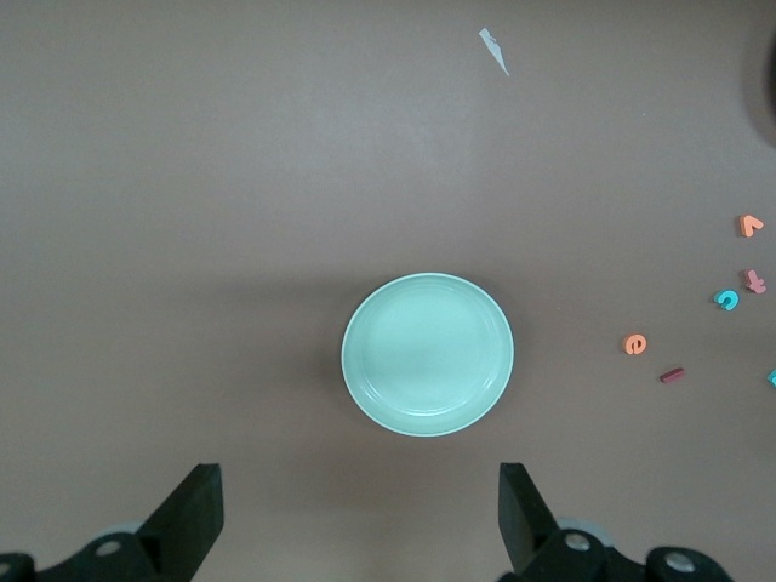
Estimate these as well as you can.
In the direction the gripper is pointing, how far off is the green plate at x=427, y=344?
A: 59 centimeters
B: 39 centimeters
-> B: 39 centimeters
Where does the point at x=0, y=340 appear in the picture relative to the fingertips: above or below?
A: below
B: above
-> B: above
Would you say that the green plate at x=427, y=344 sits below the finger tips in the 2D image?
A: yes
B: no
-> B: no
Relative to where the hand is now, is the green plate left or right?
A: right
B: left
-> A: right
